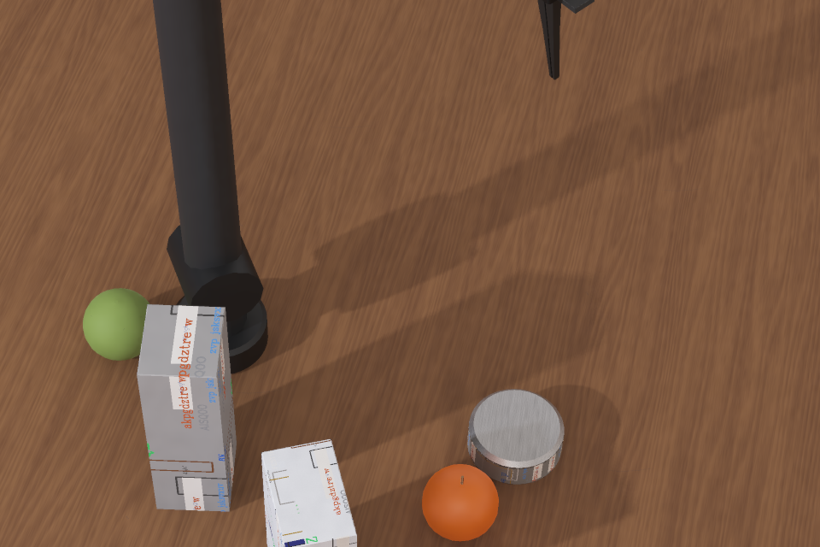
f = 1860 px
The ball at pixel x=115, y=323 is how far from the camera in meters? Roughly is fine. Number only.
1.7
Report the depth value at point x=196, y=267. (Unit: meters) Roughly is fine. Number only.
1.6
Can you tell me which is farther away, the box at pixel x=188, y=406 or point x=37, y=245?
point x=37, y=245
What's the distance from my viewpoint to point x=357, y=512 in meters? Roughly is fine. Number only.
1.6
